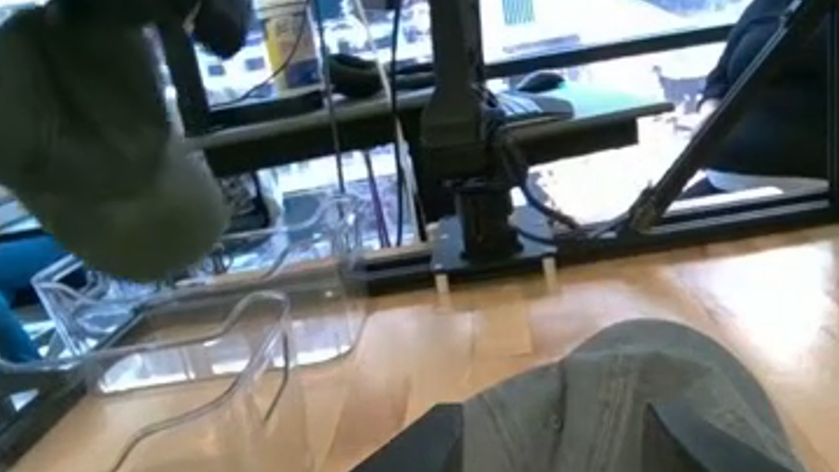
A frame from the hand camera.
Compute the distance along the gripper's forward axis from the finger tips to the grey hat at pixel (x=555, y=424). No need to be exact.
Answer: 25 cm from the fingertips.
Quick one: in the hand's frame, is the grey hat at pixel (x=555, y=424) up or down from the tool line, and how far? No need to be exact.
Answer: Move the gripper 13 cm down.
